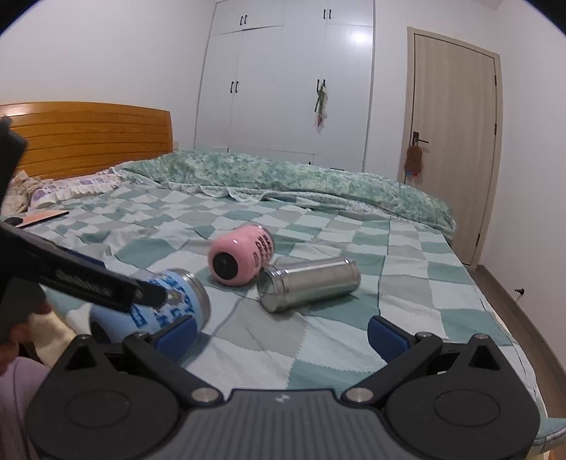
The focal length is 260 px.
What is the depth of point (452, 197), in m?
1.864
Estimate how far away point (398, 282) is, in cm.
44.2
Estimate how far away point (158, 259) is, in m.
0.463
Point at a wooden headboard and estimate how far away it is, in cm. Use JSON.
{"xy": [79, 149], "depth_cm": 123.0}
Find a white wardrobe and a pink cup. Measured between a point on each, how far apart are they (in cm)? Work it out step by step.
White wardrobe: at (270, 53), depth ≈ 196.5 cm
Pink cup: at (238, 254), depth ≈ 38.1 cm
Gap across the image ≈ 191.6 cm
Depth gap = 196.5 - 38.1 = 158.4 cm
Straight-line distance = √(gap across the image² + depth gap²) = √(191.6² + 158.4²) = 248.6 cm
